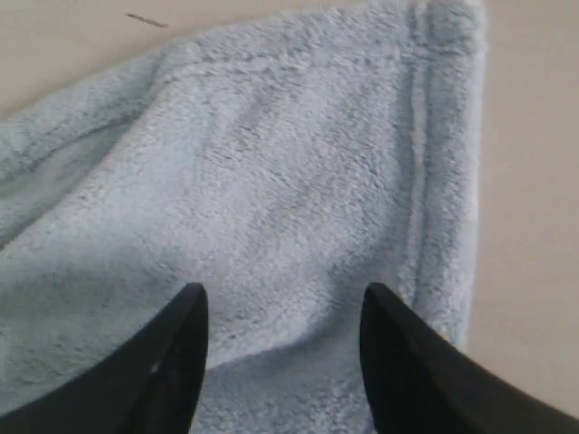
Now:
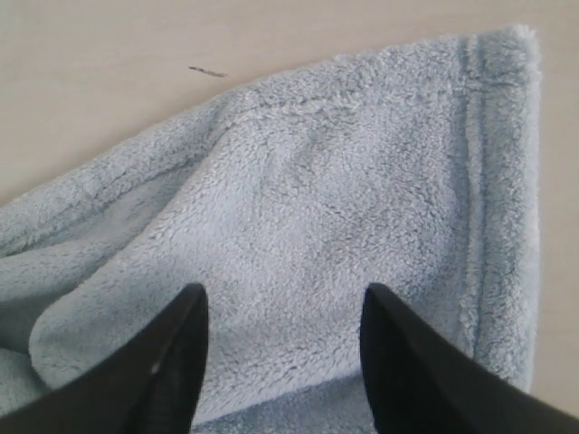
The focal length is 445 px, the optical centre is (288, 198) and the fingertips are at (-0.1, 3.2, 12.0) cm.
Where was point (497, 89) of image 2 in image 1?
[444, 57]
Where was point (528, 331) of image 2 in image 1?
[463, 303]
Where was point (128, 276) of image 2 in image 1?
[57, 238]
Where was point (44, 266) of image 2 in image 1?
out of view
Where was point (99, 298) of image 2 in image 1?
[24, 260]
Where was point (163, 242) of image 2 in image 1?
[95, 203]
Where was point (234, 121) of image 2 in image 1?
[175, 75]
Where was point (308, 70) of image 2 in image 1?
[255, 24]
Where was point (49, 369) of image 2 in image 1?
out of view
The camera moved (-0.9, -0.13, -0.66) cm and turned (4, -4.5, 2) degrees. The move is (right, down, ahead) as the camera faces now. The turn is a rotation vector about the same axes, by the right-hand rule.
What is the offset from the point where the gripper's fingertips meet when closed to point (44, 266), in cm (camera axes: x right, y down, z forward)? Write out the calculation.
Same point in image 1: out of view, so can't triangulate
Depth ≈ 19.6 cm
Right of the camera = (x - centre x) * depth / focal length = (44 - 288) * 19.6 / 445 = -10.7 cm
Down from the camera = (y - centre y) * depth / focal length = (266 - 198) * 19.6 / 445 = 3.0 cm
Offset = (right, down, depth) - fingertips = (-10.7, 3.0, 19.6) - (-0.1, 3.2, 12.0) = (-10.6, -0.2, 7.6) cm
Between the fingers? no
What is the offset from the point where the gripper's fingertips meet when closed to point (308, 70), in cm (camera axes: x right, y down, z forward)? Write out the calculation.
Same point in image 1: (255, 24)
Lens distortion: small
Without the rotation = (255, 24) rotated by (-4, 4.5, -2) degrees = (285, 60)
Disparity in x = 285 - 308 = -23 px
Pixels from centre = 285 - 288 = -3 px
Depth = (focal length * move right - pixels from centre * move ahead) / disparity = (445 * (-0.9) - (-3) * (-0.66)) / (-23) = (-400.5 - 1.98) / (-23) = -402.48 / (-23) = 17.5 cm
Right of the camera = (x - centre x) * depth / focal length = (308 - 288) * 17.5 / 445 = 0.8 cm
Down from the camera = (y - centre y) * depth / focal length = (70 - 198) * 17.5 / 445 = -5.0 cm
Offset = (right, down, depth) - fingertips = (0.8, -5.0, 17.5) - (-0.1, 3.2, 12.0) = (0.9, -8.2, 5.5) cm
Between the fingers? no
